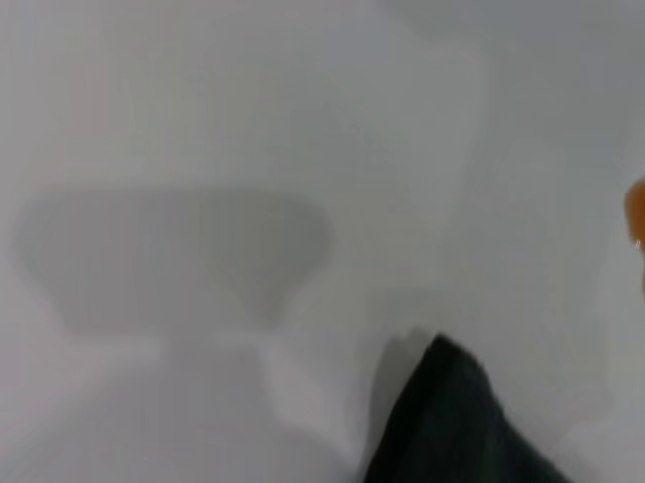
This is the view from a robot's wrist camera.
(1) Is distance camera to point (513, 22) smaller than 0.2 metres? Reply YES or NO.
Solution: NO.
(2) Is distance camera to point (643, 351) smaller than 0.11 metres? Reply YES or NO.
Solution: NO.
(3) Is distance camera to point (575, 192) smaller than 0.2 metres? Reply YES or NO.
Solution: NO.
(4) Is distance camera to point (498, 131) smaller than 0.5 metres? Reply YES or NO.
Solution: YES.
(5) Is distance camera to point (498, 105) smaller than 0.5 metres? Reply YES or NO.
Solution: YES.
